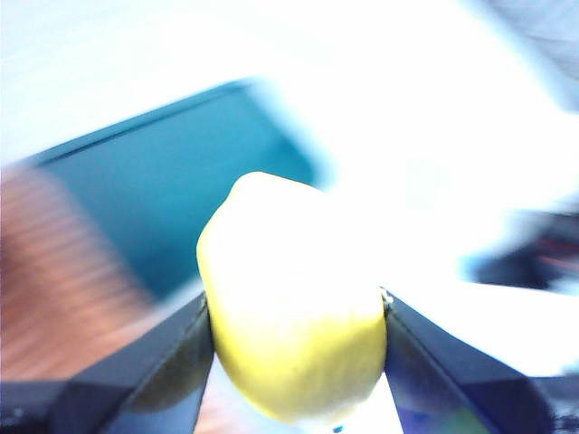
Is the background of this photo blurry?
Yes, the background is quite blurry.
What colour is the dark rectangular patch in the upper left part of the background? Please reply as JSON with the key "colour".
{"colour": "teal"}
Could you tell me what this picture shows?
A bright yellow, rounded object that looks like a lemon is held between two dark gripper fingers, with a blurry, overexposed background behind it.
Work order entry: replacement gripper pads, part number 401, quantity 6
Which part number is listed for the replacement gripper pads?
The part number listed is 401.
How far apart are the spot at [210, 174] and the lemon @ [295, 335] in real space, point to point? Give it in m.
roughly 0.318m
